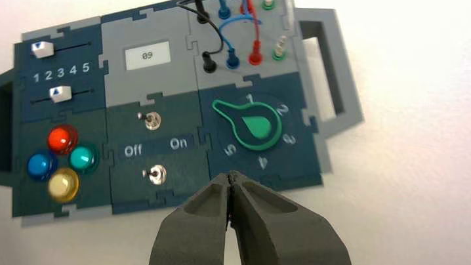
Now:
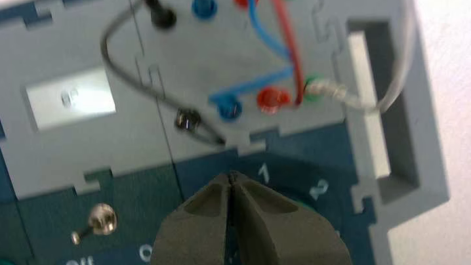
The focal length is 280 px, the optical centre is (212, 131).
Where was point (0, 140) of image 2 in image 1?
[105, 75]
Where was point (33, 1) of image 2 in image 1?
[138, 9]
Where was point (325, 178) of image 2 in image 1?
[286, 103]
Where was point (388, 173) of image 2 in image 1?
[333, 114]
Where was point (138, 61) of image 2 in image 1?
[186, 38]
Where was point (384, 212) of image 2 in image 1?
[323, 127]
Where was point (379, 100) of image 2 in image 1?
[324, 69]
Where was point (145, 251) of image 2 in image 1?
[174, 142]
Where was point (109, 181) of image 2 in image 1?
[160, 99]
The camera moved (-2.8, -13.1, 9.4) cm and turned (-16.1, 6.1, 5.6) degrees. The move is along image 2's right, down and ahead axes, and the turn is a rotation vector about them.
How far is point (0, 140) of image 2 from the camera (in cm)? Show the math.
In image 1: (105, 75)
Lens distortion: small
Without the rotation = (105, 75) rotated by (16.1, -6.1, -5.6) degrees = (46, -5)
Parallax in y = -5 - 140 = -145 px
Pixels from centre = -5 - 131 = -136 px
Depth = (focal length × move down - pixels from centre × move ahead) / parallax = (280 × (-13.1) - (-136) × 9.4) / (-145) = (-3668 - (-1278.4)) / (-145) = -2389.6 / (-145) = 16.5 cm
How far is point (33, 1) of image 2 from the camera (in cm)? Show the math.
In image 1: (138, 9)
Lens distortion: small
Without the rotation = (138, 9) rotated by (16.1, -6.1, -5.6) degrees = (68, -97)
Parallax in y = -97 - 1 = -98 px
Pixels from centre = -97 - 131 = -228 px
Depth = (focal length × move down - pixels from centre × move ahead) / parallax = (280 × (-13.1) - (-228) × 9.4) / (-98) = (-3668 - (-2143.2)) / (-98) = -1524.8 / (-98) = 15.6 cm
